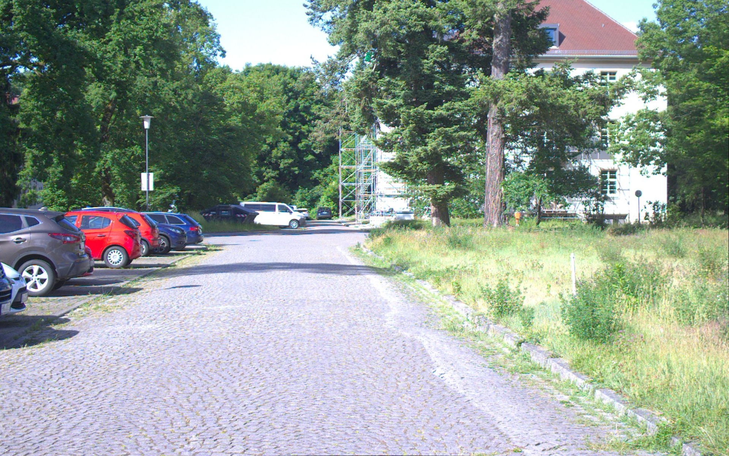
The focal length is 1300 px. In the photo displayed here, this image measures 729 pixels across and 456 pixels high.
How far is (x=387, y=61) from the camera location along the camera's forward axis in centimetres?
6516

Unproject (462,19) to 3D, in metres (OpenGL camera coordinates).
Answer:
(4.22, 8.53, -54.69)

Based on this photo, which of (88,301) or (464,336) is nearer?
(464,336)

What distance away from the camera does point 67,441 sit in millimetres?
8599

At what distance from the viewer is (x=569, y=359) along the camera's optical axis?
505 inches

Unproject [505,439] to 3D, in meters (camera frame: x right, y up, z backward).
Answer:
(0.95, -1.42, -8.63)

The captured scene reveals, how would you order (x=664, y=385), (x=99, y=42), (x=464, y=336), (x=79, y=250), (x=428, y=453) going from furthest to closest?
(x=99, y=42) > (x=79, y=250) > (x=464, y=336) > (x=664, y=385) > (x=428, y=453)

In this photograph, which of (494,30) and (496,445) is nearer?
(496,445)

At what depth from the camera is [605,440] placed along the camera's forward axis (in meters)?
8.89

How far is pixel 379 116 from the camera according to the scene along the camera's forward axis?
5714cm

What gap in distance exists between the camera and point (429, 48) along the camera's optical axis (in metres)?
55.5

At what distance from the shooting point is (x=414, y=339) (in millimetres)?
15512

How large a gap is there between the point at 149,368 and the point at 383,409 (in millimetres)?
3315

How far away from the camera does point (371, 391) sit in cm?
1096

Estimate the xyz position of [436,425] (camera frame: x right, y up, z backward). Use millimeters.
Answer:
(524, -1413, -9174)

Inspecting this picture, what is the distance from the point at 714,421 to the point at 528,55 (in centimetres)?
5172

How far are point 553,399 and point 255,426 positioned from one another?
10.1 ft

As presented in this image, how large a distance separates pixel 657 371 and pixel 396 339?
4.80 meters

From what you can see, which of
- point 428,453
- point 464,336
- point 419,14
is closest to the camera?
point 428,453

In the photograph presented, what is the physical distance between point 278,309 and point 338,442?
36.3 feet

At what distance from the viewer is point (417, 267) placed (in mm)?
31265

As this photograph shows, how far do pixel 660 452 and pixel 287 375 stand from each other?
411 centimetres

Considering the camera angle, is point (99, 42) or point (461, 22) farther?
point (99, 42)
